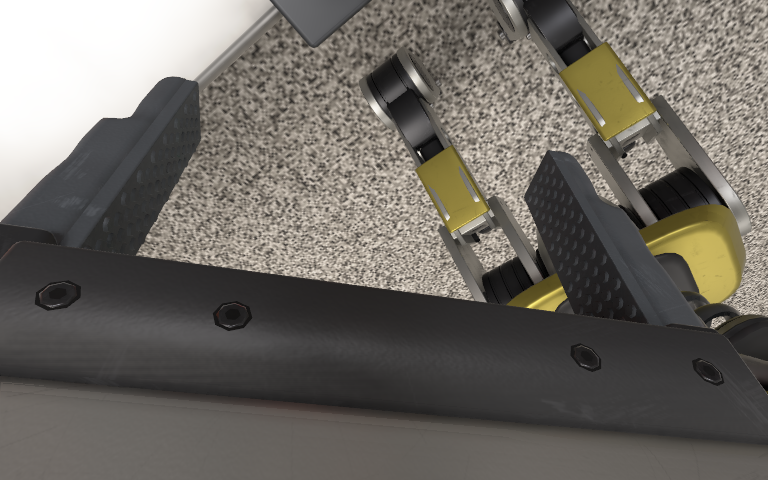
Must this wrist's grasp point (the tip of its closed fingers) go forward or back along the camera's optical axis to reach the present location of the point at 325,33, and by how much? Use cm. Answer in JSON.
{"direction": "forward", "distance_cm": 10.9}

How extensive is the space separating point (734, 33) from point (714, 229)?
1.063 metres

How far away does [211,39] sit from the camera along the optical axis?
0.873ft

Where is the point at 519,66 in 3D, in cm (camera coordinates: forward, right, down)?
(121.1, 35.8, -45.8)

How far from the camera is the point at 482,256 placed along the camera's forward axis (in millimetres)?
1702

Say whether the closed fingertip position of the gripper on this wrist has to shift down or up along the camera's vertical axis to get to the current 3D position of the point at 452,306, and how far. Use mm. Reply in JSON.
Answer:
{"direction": "down", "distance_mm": 41}

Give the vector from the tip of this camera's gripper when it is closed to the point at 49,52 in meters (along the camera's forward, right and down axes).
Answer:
(0.111, -0.188, -0.075)

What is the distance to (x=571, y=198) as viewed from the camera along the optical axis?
133mm

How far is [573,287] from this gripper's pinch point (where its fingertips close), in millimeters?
74

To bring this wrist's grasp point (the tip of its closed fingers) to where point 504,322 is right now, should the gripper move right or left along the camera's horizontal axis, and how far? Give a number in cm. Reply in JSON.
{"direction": "right", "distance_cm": 2.0}

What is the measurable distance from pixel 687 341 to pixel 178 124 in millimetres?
122

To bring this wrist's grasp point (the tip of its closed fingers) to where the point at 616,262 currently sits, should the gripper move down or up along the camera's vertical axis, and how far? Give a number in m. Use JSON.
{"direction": "down", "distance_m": 0.037}

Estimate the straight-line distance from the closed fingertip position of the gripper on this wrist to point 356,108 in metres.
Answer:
1.136

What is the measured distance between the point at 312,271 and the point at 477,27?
0.955 metres

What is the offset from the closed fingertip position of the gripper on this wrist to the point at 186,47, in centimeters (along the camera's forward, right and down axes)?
(11.8, -11.3, -8.1)

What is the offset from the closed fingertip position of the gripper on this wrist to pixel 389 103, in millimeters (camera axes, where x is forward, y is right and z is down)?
(570, 11, -183)

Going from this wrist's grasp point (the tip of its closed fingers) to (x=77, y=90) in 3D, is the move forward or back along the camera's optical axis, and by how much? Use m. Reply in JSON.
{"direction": "forward", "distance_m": 0.127}

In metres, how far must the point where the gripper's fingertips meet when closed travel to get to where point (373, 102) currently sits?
0.600

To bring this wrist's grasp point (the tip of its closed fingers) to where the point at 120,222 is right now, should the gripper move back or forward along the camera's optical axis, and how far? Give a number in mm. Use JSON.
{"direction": "back", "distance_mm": 57}

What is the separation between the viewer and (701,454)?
2.30 inches
